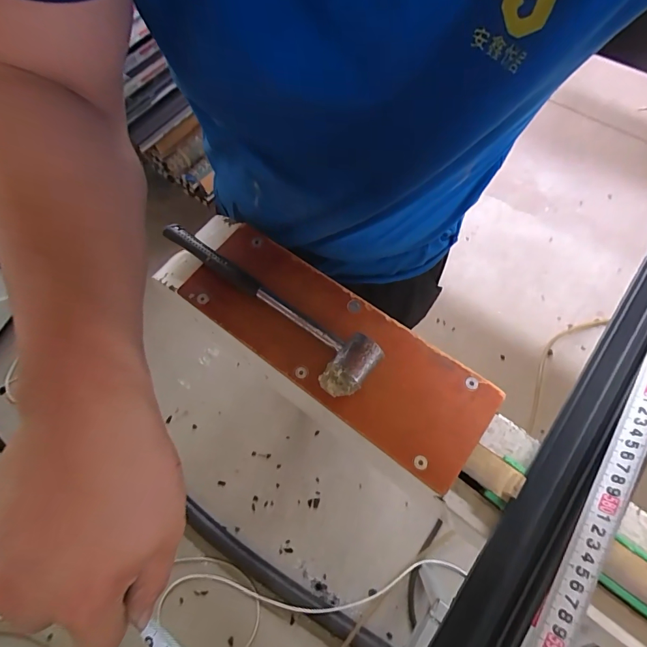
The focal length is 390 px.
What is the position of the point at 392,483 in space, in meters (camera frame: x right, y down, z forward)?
(0.218, 0.507, 1.234)

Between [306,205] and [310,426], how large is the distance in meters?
1.035

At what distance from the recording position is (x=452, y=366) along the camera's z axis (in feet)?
1.179

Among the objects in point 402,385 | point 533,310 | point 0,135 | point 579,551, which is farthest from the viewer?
point 533,310

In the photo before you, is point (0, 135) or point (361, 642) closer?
point (0, 135)

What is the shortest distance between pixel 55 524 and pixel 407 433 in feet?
0.838

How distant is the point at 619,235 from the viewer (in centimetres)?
153.1

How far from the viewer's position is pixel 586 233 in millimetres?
1553

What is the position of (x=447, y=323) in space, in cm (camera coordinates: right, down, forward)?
(45.0, -0.1, 141.9)

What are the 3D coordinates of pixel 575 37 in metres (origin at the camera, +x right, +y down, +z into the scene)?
(0.120, -0.136, 0.185)

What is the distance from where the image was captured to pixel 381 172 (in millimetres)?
302

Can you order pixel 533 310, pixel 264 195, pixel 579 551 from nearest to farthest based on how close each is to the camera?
1. pixel 579 551
2. pixel 264 195
3. pixel 533 310

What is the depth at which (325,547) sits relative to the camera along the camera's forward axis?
1.182m

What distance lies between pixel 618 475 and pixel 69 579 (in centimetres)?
34.6

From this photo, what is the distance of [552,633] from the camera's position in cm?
25.2

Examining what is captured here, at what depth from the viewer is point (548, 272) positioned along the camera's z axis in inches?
58.64

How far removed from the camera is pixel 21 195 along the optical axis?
0.232 metres

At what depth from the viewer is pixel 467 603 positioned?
320 millimetres

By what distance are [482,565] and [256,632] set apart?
109.4cm

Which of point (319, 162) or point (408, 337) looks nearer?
point (319, 162)

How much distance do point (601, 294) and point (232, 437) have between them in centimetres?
141.3

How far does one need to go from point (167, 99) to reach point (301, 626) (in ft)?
5.158

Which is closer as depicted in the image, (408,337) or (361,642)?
(408,337)
